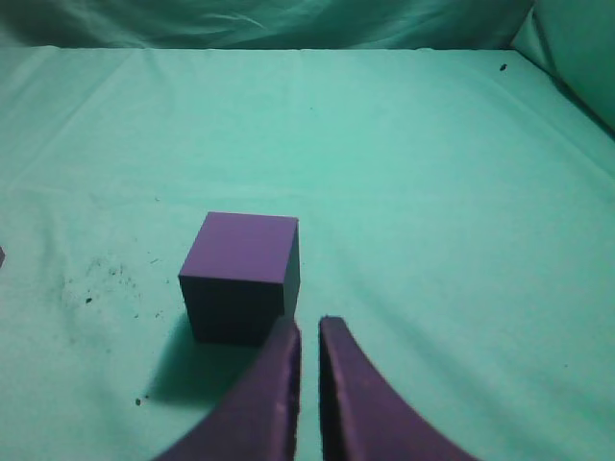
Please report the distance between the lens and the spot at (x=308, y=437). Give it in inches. Somewhere near 9.1 inches.
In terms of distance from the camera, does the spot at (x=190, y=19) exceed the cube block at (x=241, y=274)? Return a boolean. true
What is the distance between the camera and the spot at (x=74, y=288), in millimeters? 312 millimeters from the camera.
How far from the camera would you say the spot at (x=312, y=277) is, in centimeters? 31.8 centimeters, roughly.
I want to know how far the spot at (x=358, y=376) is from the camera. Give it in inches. The depth is 3.4 inches.
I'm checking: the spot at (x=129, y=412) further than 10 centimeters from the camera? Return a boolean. true
